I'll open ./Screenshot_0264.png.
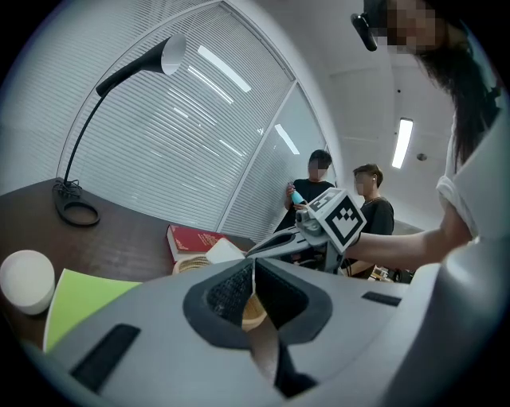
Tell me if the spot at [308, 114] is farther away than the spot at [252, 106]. Yep
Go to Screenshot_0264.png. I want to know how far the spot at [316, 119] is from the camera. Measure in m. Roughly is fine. The camera is separated from the spot at [316, 119] by 1.3 meters.
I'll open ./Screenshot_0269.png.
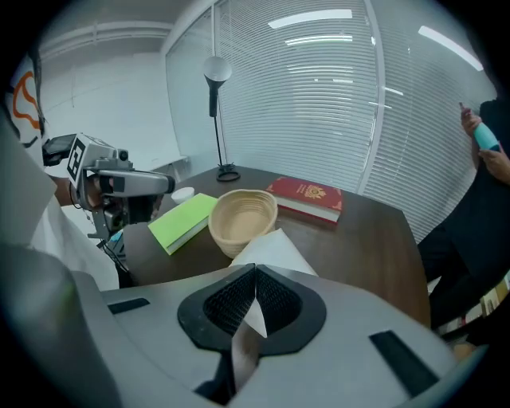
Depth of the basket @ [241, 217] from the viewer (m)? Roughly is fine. The range from the camera to the basket @ [241, 217] is 0.4 meters.
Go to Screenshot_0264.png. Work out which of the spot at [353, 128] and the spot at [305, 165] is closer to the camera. Out of the spot at [353, 128] and the spot at [305, 165], closest to the camera is the spot at [305, 165].
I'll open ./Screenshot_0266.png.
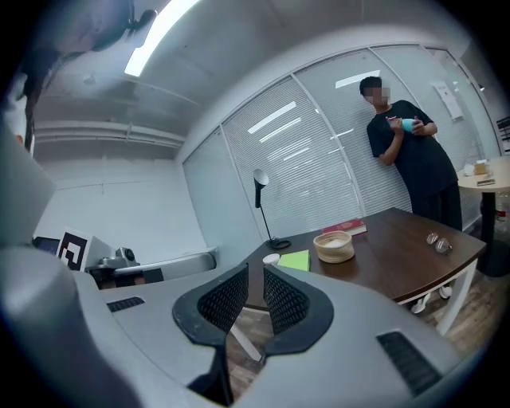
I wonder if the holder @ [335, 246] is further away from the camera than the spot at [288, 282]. Yep
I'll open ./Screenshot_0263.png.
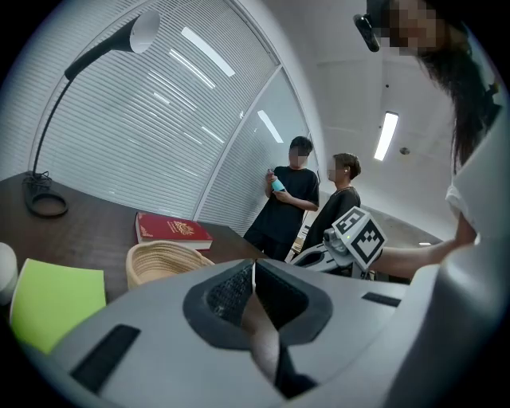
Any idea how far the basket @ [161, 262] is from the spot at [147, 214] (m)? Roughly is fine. The straight-line distance between the basket @ [161, 262] and the spot at [147, 214] is 0.2 meters.
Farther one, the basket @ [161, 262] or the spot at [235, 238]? Given the basket @ [161, 262] and the spot at [235, 238], the farther one from the lens is the spot at [235, 238].
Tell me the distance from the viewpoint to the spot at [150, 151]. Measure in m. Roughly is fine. In camera coordinates, the spot at [150, 151] has a depth of 0.5 meters.
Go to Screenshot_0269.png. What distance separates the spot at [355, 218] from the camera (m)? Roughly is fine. The z-distance from the camera to the spot at [355, 218] is 0.4 meters.
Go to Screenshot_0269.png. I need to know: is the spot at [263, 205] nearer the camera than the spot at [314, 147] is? Yep
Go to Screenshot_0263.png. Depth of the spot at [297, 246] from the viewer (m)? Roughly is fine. The distance between the lens and the spot at [297, 246] is 1.3 meters.
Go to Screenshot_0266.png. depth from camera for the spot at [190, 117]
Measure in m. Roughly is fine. From the lens, the spot at [190, 117] is about 1.7 meters away.
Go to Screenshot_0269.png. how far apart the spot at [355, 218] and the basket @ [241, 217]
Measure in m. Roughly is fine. From the spot at [355, 218] to the basket @ [241, 217] it is 0.4 meters.
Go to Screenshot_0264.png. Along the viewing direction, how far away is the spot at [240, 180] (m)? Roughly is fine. The spot at [240, 180] is at a depth of 0.9 meters.
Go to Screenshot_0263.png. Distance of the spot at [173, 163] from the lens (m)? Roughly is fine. The estimated depth of the spot at [173, 163] from the camera is 0.6 meters.
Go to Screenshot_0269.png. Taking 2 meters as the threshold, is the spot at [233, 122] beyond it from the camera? Nope
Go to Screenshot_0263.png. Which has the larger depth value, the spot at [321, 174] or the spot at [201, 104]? Looking at the spot at [321, 174] and the spot at [201, 104], the one further back is the spot at [321, 174].
